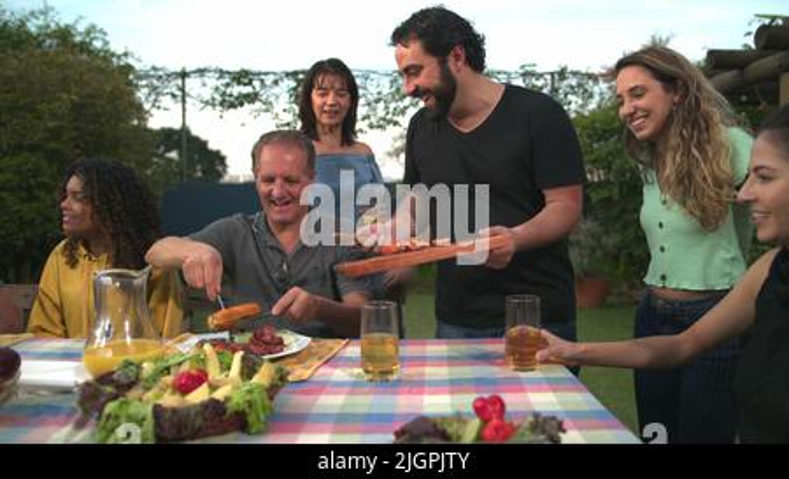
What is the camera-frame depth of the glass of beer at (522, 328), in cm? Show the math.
Opposite edges: (524, 294), (524, 371)
True size across the view ≈ 21.9 cm
Size in the image = 371 - 294 = 77 px
Focal length ≈ 800 px
Distance = focal length · true size / size in the image = 800 · 21.9 / 77 = 227.5 cm
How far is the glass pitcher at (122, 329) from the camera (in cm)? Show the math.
Opposite edges: (110, 268), (110, 371)
True size across the view ≈ 27.4 cm
Size in the image = 371 - 268 = 103 px
Distance = focal length · true size / size in the image = 800 · 27.4 / 103 = 212.8 cm
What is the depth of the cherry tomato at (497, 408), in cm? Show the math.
Opposite edges: (494, 394), (500, 418)
True size across the view ≈ 4.8 cm
Size in the image = √((500 - 494)² + (418 - 394)²) = 25 px
Distance = focal length · true size / size in the image = 800 · 4.8 / 25 = 153.6 cm
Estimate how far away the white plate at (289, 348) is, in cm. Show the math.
Opposite edges: (261, 356), (312, 340)
True size across the view ≈ 16.4 cm
Size in the image = √((312 - 261)² + (356 - 340)²) = 53 px
Distance = focal length · true size / size in the image = 800 · 16.4 / 53 = 247.5 cm
